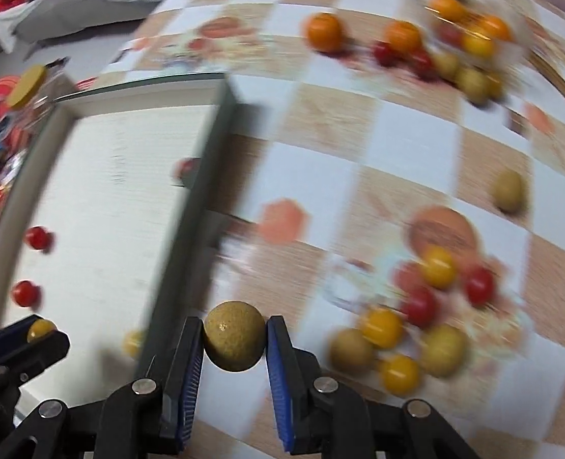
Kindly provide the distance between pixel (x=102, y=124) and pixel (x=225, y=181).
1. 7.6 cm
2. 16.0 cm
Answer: 2
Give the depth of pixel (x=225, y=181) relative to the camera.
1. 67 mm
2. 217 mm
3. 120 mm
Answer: 2
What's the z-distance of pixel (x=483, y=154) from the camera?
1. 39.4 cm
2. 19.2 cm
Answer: 2
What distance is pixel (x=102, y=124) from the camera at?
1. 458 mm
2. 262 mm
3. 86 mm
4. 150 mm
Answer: 2
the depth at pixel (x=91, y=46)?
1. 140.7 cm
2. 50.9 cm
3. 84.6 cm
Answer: 1
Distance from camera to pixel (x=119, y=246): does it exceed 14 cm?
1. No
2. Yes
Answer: 2
